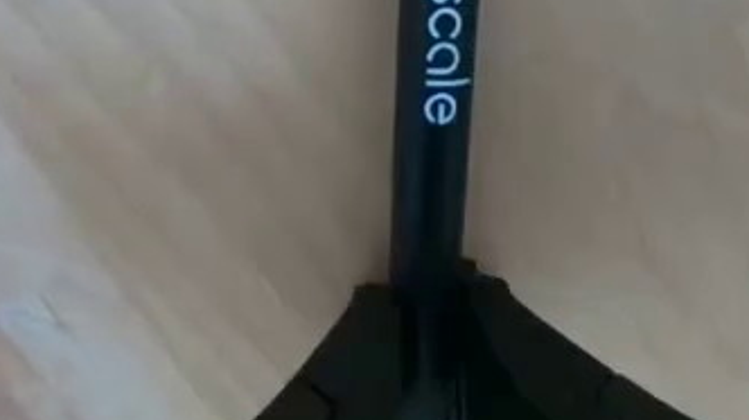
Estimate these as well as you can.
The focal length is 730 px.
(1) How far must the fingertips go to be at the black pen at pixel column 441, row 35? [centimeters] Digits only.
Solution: 4.9
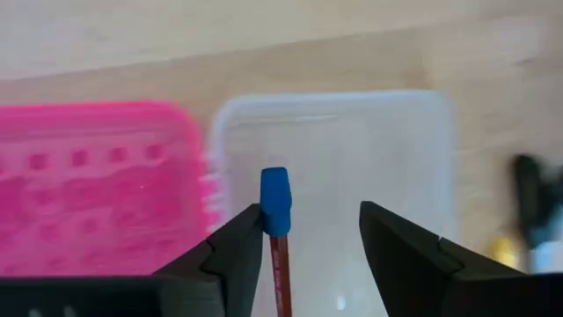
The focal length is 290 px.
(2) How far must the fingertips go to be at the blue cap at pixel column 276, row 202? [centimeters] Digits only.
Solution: 1.8
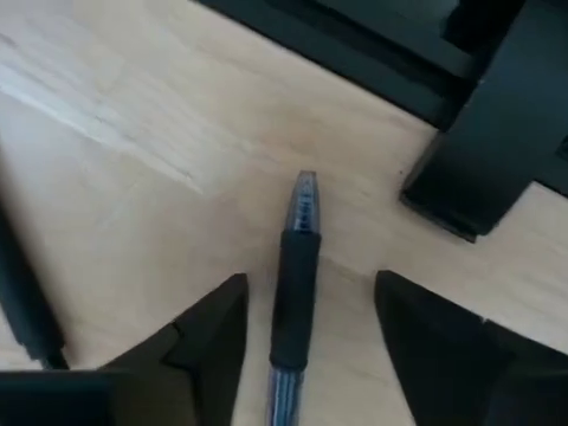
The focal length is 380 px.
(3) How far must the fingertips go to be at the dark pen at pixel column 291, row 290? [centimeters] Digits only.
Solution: 1.5
